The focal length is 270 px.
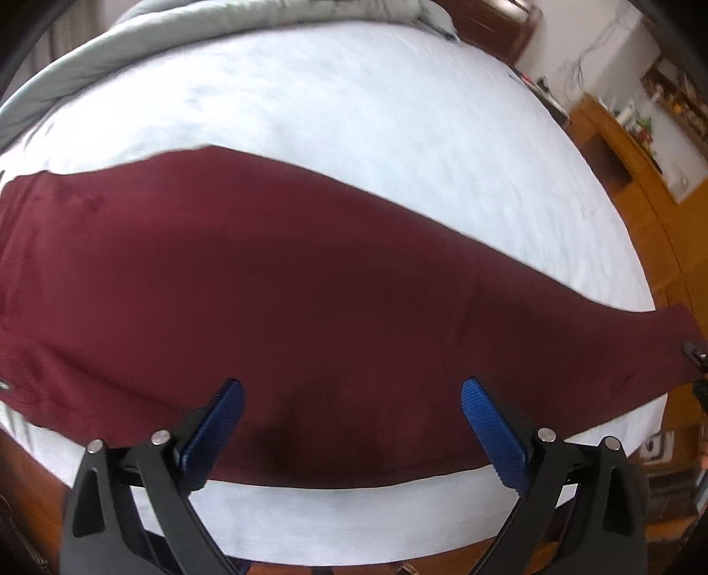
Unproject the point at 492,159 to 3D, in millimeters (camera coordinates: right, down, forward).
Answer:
(199, -199, 304)

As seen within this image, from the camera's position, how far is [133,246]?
13.5cm

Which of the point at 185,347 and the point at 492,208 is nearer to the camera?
the point at 185,347

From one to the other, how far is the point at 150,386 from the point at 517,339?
248 mm

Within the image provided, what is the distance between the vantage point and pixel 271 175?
0.186 m

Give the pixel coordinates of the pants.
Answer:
[288,288]

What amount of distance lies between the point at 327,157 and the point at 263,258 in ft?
0.417

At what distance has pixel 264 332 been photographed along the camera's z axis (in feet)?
0.466

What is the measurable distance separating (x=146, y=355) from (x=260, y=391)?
6.9cm

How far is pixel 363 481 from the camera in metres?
0.129

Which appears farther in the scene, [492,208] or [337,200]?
[492,208]

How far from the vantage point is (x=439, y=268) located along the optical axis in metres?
0.188

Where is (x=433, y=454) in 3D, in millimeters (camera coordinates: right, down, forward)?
(50, 92, 141)

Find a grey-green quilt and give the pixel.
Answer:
[221, 26]

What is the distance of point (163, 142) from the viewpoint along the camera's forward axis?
18.4 cm

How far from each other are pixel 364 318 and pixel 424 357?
0.145 feet

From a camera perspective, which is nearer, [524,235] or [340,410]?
[340,410]

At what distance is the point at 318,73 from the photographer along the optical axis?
0.325m

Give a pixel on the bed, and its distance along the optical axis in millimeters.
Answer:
(355, 111), 278 millimeters

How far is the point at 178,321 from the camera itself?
0.424 ft
